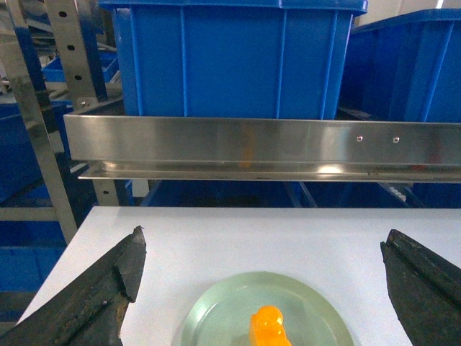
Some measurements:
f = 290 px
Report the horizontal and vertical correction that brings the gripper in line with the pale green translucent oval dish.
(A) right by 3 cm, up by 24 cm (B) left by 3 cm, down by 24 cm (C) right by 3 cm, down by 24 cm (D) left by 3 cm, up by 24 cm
B
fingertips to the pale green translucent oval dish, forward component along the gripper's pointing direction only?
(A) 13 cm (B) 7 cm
A
